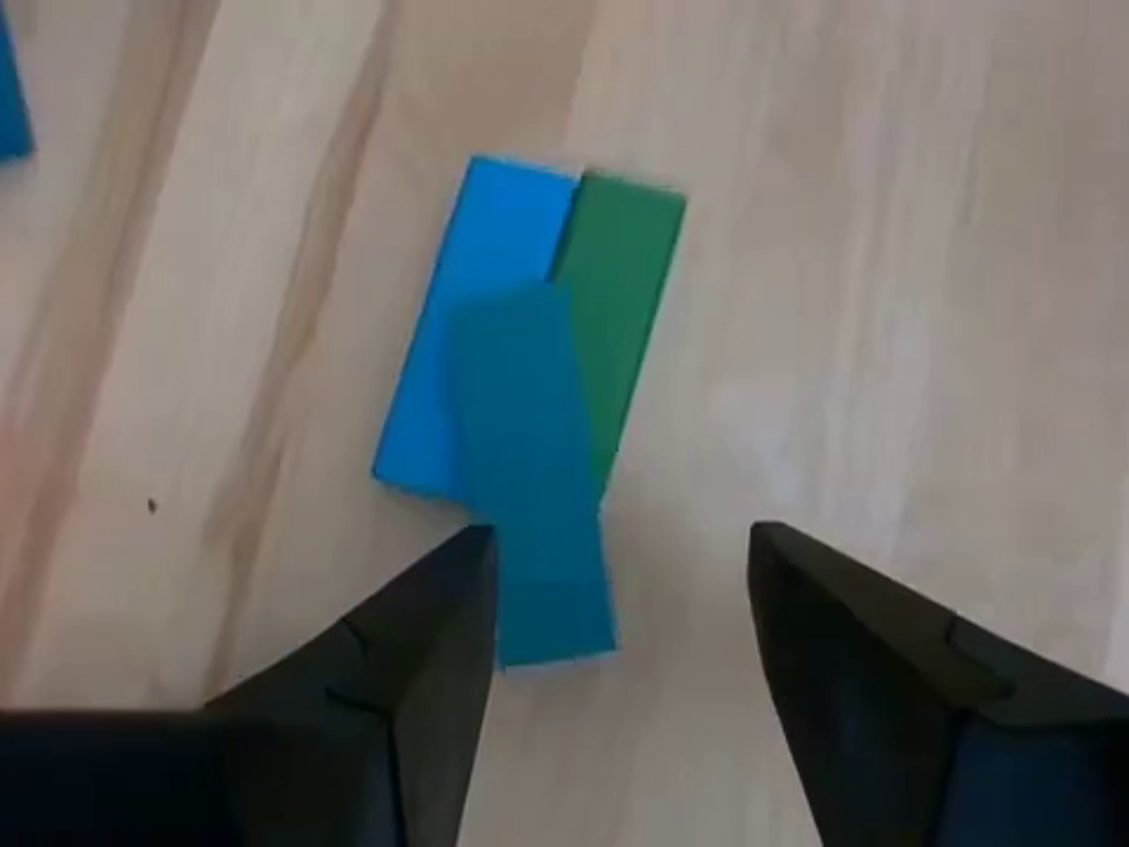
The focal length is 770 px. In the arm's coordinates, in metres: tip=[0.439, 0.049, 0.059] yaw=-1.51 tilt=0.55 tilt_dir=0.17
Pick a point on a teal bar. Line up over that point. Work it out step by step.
Teal bar: pixel (539, 504)
Spot straight below the gripper: (617, 559)
Offset right in the picture ≈ -0.014 m
Offset up in the picture ≈ 0.010 m
Picture right, in the arm's axes = (cos(yaw), sin(yaw)) = (cos(-1.51), sin(-1.51)) = (0.061, -0.998)
Picture up, in the arm's axes = (-sin(yaw), cos(yaw)) = (0.998, 0.061)
Move = offset right × picture right + offset up × picture up = -0.014 × (0.061, -0.998) + 0.010 × (0.998, 0.061) = (0.009, 0.015) m
New position = tip + move = (0.439, 0.049) + (0.009, 0.015) = (0.448, 0.064) m
Distance to move = √(0.009² + 0.015²) = 0.017 m
Lined up before moving (within 0.02 m)? 0.017 < 0.02, so yes
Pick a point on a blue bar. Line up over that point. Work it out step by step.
Blue bar: pixel (476, 309)
Spot straight below the gripper: (617, 559)
Offset right in the picture ≈ -0.027 m
Offset up in the picture ≈ 0.048 m
Picture right, in the arm's axes = (cos(yaw), sin(yaw)) = (cos(-1.51), sin(-1.51)) = (0.061, -0.998)
Picture up, in the arm's axes = (-sin(yaw), cos(yaw)) = (0.998, 0.061)
Move = offset right × picture right + offset up × picture up = -0.027 × (0.061, -0.998) + 0.048 × (0.998, 0.061) = (0.046, 0.030) m
New position = tip + move = (0.439, 0.049) + (0.046, 0.030) = (0.485, 0.079) m
Distance to move = √(0.046² + 0.030²) = 0.055 m
Lined up before moving (within 0.02 m)? 0.055 ≥ 0.02, so no
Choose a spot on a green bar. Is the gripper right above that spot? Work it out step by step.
Green bar: pixel (626, 271)
Spot straight below the gripper: (617, 559)
Offset right in the picture ≈ 0.003 m
Offset up in the picture ≈ 0.061 m
Picture right, in the arm's axes = (cos(yaw), sin(yaw)) = (cos(-1.51), sin(-1.51)) = (0.061, -0.998)
Picture up, in the arm's axes = (-sin(yaw), cos(yaw)) = (0.998, 0.061)
Move = offset right × picture right + offset up × picture up = 0.003 × (0.061, -0.998) + 0.061 × (0.998, 0.061) = (0.061, 0.001) m
New position = tip + move = (0.439, 0.049) + (0.061, 0.001) = (0.500, 0.050) m
Distance to move = √(0.061² + 0.001²) = 0.061 m
Lined up (within 0.02 m)? 0.061 ≥ 0.02, so no
